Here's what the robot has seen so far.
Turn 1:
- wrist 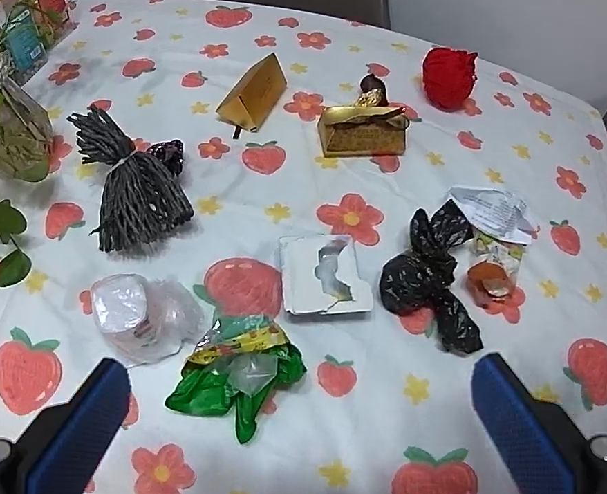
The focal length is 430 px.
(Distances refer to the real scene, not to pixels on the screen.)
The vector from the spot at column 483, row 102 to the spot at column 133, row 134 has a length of 50.0 cm.
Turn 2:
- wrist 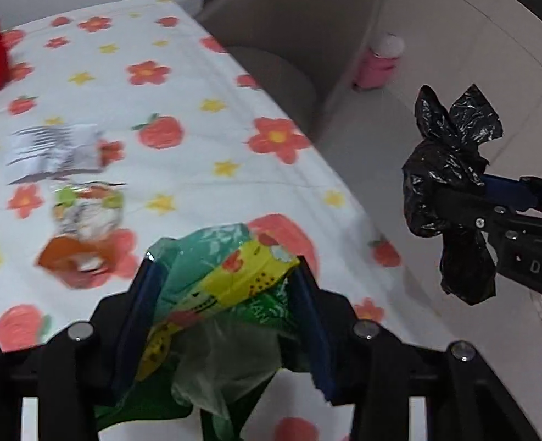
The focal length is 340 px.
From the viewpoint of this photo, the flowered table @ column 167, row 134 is 32.4 cm away.
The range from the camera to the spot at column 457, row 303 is 121.9 cm.
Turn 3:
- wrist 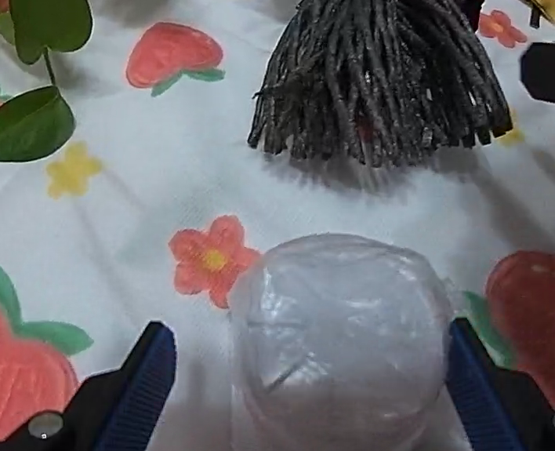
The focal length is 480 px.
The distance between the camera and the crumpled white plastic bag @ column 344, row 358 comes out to 9.9 cm.
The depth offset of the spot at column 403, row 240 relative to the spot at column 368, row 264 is 7.8 cm.
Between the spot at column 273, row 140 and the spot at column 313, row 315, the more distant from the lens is the spot at column 273, row 140.
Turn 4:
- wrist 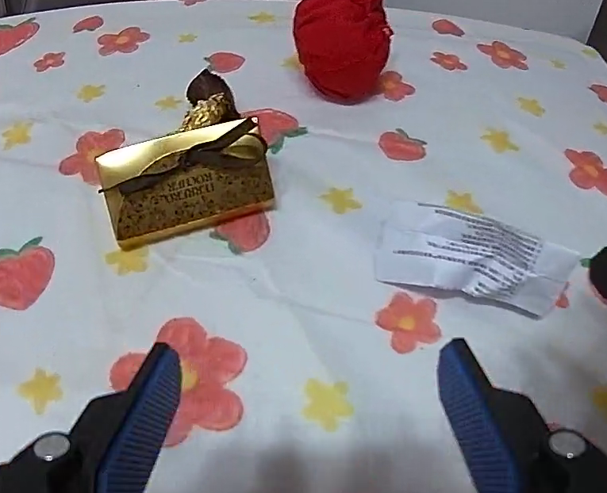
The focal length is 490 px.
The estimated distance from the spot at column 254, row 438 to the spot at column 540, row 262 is 16.9 cm.
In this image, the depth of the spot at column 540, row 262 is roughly 23.3 cm.
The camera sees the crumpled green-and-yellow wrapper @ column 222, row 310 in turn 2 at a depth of 10.8 cm.
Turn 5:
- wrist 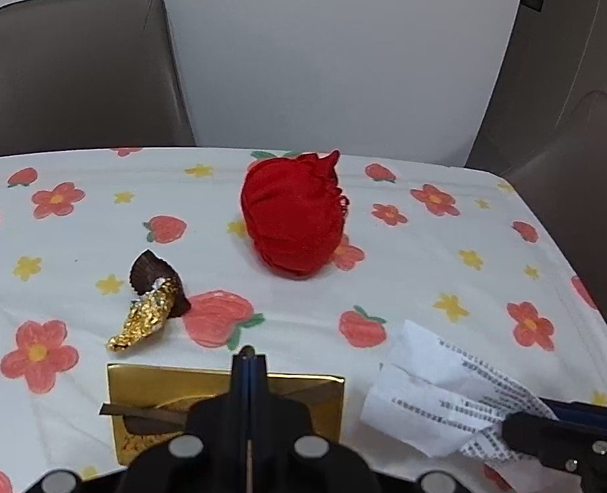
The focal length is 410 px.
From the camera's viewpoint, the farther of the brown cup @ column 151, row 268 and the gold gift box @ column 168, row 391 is the brown cup.
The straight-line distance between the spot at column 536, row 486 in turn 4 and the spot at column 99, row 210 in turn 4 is 29.1 cm.
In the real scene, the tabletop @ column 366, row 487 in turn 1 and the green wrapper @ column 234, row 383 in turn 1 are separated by 14.0 cm, point to point.
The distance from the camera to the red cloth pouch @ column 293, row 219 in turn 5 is 25.9 cm.
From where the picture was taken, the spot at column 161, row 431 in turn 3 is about 15.2 cm away.
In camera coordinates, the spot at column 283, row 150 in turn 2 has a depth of 35.2 cm.
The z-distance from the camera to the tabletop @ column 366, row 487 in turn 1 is 30.4 cm.
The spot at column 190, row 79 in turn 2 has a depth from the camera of 37.7 cm.
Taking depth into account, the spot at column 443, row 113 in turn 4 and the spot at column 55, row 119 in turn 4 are 31.7 cm apart.
